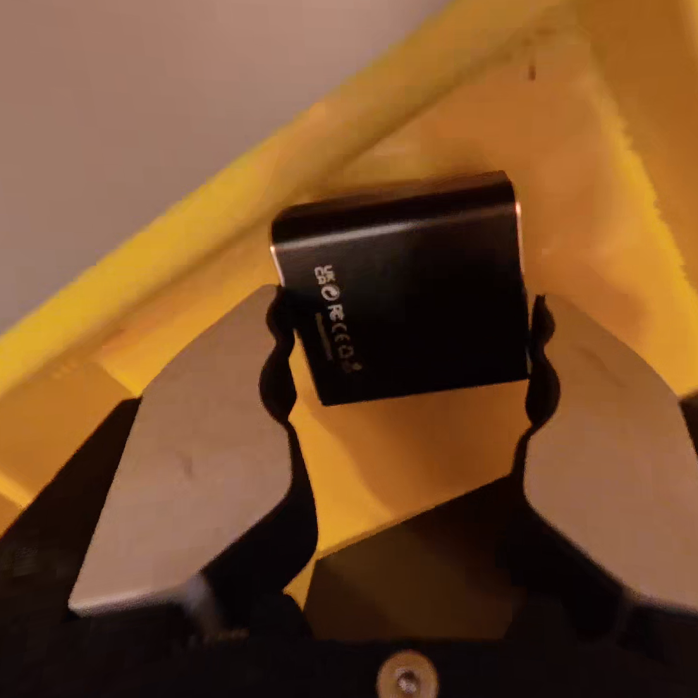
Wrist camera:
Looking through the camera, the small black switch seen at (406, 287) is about 12 cm away.
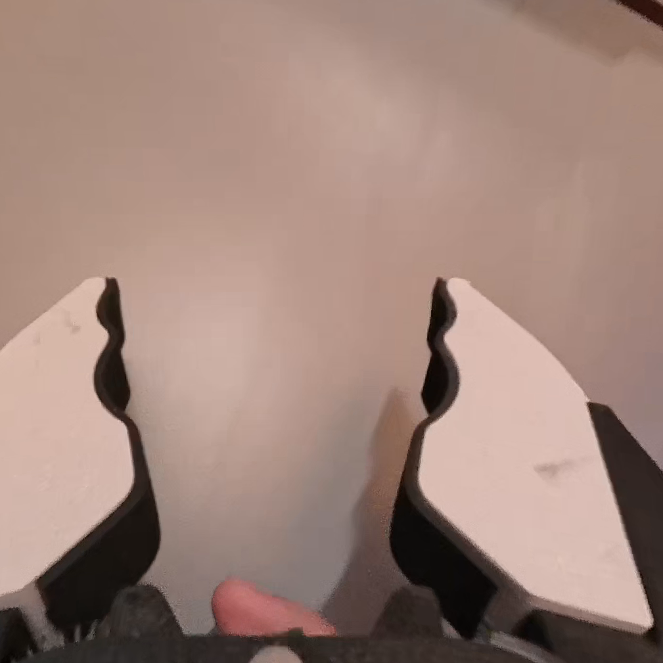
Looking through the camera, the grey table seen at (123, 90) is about 20 cm away.
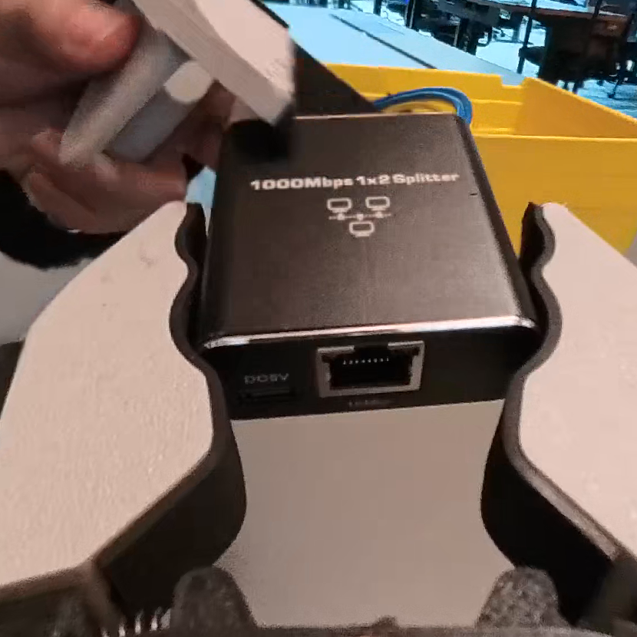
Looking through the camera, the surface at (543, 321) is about 9 cm away.
